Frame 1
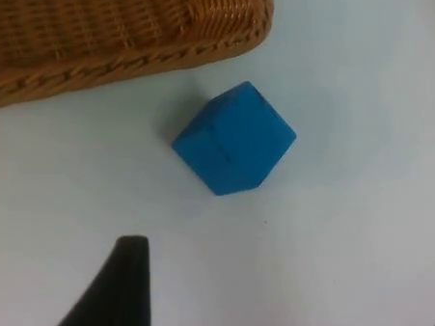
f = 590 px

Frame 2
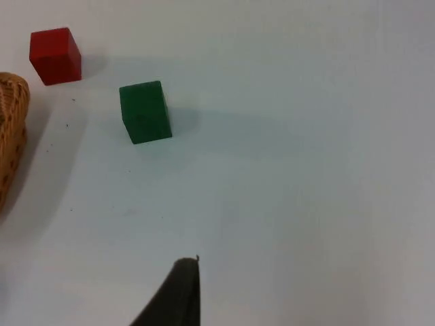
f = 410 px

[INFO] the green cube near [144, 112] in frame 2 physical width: 5.0 centimetres
